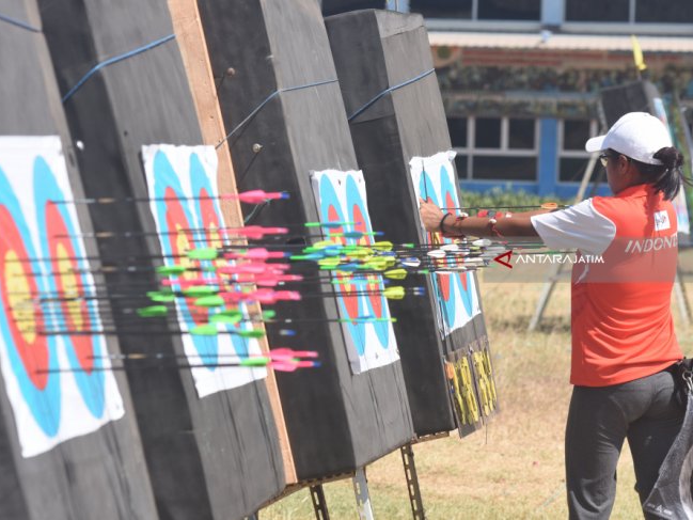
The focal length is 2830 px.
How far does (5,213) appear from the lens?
6.38 metres

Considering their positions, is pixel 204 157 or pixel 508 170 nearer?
pixel 204 157

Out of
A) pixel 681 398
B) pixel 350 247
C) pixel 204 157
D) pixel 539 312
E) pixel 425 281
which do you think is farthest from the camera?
pixel 539 312

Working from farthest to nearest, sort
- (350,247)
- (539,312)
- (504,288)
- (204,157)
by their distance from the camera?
(504,288)
(539,312)
(204,157)
(350,247)

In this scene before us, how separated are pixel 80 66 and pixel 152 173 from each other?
56cm

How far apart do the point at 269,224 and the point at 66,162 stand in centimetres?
303

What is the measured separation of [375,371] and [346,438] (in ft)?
2.85

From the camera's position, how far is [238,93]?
10039 mm

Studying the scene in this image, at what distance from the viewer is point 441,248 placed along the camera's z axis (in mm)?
10054

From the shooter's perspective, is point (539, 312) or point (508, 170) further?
point (508, 170)

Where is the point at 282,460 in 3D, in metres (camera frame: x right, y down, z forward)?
(-0.22, 0.69, 9.70)

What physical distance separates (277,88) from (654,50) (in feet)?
160

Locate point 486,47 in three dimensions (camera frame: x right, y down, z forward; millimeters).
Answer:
(2906, -4415, 58748)

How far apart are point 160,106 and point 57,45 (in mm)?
772

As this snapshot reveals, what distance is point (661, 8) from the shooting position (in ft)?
207

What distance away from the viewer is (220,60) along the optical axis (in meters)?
10.1

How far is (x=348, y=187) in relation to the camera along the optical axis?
447 inches

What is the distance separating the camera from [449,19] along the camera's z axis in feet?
209

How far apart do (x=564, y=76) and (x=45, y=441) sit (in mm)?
53983

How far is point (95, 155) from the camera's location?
305 inches

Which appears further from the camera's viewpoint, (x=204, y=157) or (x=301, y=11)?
(x=301, y=11)

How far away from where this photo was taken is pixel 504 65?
60.0 meters

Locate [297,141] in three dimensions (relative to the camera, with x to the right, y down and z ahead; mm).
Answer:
(-177, -427, 10195)
